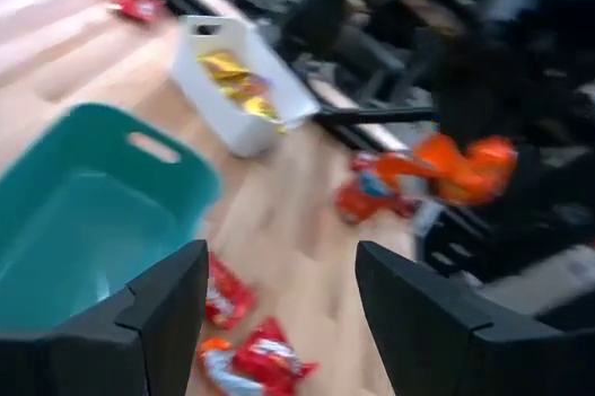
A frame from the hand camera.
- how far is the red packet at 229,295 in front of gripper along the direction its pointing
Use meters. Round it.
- Close to 0.21 m.
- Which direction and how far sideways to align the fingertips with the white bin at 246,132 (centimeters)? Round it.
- It comes to 2 cm to the left.
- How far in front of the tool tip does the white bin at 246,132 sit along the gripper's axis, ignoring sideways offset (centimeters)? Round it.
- Roughly 37 cm.
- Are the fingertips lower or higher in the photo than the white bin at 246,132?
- In the photo, the fingertips appear lower than the white bin at 246,132.
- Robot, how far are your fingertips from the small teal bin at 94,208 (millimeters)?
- It's 283 mm.
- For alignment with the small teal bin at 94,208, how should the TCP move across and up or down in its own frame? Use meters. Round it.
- It's 0.16 m to the left and 0.07 m down.
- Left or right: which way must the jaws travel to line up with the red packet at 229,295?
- Left, as far as I can tell.
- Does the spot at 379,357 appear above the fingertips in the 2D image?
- No.
